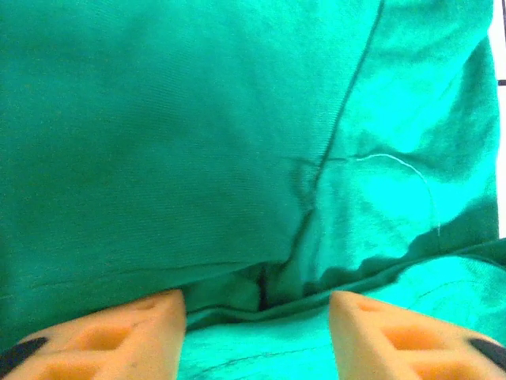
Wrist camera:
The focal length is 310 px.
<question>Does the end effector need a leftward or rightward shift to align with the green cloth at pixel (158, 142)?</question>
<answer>Left, I think.</answer>
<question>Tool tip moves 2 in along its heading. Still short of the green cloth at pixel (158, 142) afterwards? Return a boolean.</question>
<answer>False</answer>
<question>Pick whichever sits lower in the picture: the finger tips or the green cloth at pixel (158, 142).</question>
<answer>In the picture, the finger tips appear lower than the green cloth at pixel (158, 142).</answer>
